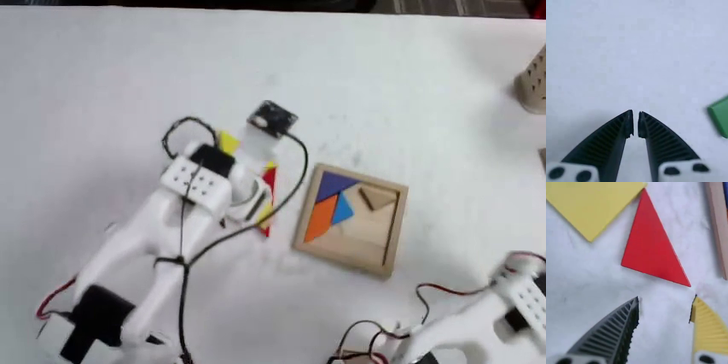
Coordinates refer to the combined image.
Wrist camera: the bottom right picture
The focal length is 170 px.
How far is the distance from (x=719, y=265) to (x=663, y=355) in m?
0.111

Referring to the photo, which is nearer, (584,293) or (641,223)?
(641,223)

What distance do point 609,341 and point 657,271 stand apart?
83 millimetres

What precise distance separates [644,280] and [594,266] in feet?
0.166

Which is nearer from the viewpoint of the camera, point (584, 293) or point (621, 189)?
point (621, 189)

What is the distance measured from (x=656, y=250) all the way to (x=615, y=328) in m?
0.081

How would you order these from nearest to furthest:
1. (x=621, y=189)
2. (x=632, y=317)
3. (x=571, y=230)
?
(x=632, y=317), (x=621, y=189), (x=571, y=230)

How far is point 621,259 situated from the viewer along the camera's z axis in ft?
0.514

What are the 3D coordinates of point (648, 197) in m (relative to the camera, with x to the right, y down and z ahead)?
(0.010, -0.063, 0.142)

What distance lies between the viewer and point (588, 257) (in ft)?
0.550

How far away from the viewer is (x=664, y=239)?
14.8 centimetres

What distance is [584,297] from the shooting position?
17.8 cm

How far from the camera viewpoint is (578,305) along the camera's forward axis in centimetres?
18.1

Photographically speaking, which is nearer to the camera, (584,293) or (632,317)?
(632,317)

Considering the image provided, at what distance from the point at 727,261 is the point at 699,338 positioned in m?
0.094

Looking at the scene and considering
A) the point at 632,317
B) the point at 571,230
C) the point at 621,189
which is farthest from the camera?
the point at 571,230

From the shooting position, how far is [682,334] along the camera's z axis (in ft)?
0.580

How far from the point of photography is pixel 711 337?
8.8cm

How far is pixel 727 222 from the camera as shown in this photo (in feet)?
0.482

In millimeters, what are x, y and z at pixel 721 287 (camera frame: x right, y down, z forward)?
(82, 14, 162)

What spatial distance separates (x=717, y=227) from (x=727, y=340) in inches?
4.04

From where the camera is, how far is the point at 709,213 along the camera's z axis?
0.148 meters

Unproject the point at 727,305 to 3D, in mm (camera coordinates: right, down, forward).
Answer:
(90, 33, 165)
